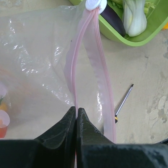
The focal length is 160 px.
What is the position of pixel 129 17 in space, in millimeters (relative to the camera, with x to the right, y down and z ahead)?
(98, -143, 333)

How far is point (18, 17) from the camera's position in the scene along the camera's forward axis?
30.8 centimetres

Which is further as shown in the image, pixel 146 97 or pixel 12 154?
pixel 146 97

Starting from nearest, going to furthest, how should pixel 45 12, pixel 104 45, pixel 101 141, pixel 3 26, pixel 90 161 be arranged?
pixel 90 161
pixel 101 141
pixel 3 26
pixel 45 12
pixel 104 45

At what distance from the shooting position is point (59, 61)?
1.063 ft

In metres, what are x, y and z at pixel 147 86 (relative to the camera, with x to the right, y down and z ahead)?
(0.175, 0.006, 0.431)

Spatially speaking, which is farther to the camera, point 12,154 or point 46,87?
point 46,87

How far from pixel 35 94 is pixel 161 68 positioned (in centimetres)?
35.1

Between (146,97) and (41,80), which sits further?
(146,97)

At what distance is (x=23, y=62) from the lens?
0.306m

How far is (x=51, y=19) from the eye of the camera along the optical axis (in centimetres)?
32.1

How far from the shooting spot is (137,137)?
431mm

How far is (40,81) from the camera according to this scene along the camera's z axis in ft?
1.035

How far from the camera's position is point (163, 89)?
1.482 feet

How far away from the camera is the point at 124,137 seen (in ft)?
1.366

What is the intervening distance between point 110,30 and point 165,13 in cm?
14.5

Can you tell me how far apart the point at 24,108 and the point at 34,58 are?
10.2 centimetres

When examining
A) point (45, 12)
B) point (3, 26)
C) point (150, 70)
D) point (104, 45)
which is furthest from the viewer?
point (150, 70)

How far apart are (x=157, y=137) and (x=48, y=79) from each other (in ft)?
1.188

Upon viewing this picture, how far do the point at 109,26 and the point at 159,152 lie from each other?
0.972 ft

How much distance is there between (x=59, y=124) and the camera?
0.324 ft

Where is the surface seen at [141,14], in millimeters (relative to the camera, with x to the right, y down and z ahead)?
(122, -147, 327)

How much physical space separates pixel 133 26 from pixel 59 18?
0.159 m
